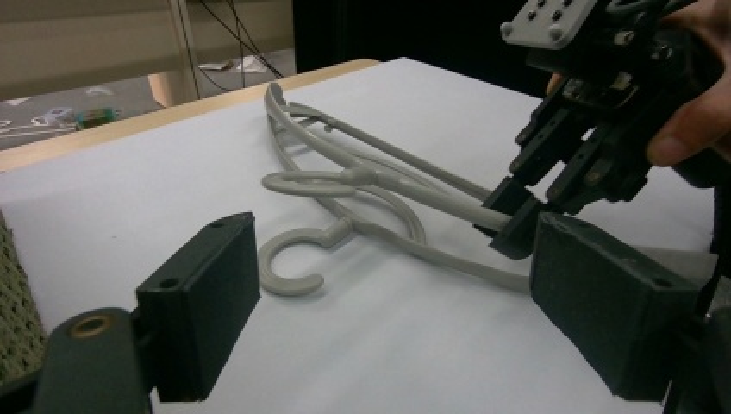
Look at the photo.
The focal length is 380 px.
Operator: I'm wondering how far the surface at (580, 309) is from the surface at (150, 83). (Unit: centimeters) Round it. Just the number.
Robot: 264
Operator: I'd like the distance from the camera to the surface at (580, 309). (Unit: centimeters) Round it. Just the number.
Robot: 8
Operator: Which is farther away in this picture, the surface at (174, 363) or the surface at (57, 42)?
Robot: surface at (57, 42)
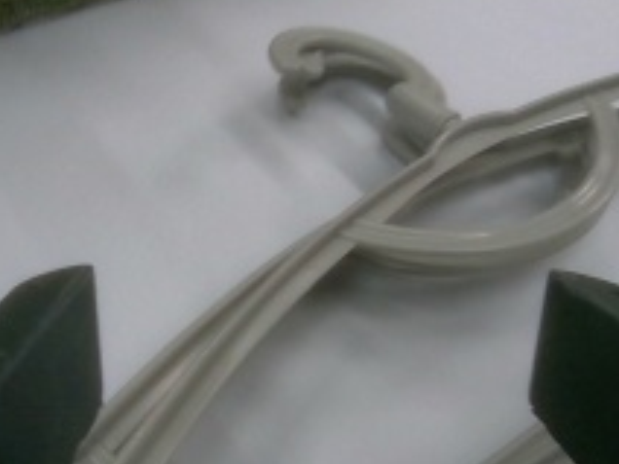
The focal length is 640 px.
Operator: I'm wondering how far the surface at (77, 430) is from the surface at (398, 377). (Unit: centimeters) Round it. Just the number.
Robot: 13
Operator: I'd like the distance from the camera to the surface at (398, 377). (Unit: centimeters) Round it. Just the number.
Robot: 20
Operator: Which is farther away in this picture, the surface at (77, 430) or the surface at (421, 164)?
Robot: surface at (421, 164)
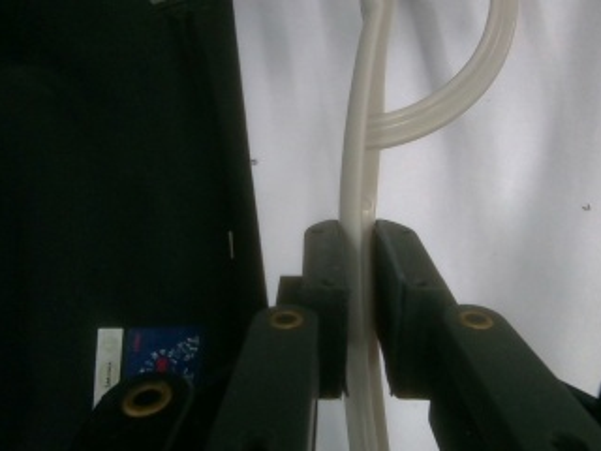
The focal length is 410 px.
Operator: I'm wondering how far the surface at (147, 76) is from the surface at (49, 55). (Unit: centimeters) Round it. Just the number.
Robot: 7
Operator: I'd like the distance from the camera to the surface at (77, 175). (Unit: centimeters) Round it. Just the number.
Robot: 25
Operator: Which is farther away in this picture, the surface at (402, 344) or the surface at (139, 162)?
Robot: surface at (139, 162)
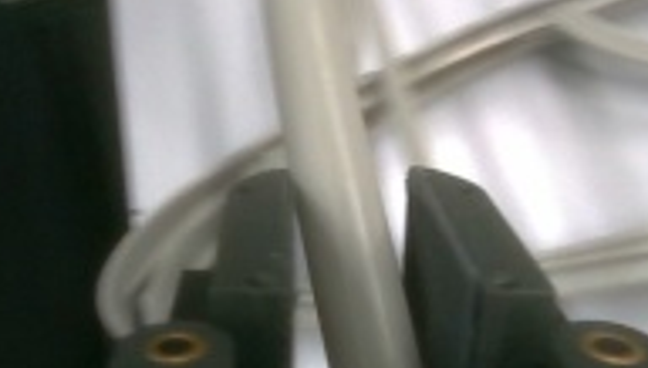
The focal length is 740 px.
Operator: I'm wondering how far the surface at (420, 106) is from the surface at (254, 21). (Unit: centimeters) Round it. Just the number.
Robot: 8
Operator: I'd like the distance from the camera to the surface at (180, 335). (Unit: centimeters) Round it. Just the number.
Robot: 7
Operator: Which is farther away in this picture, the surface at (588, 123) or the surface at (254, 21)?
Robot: surface at (254, 21)
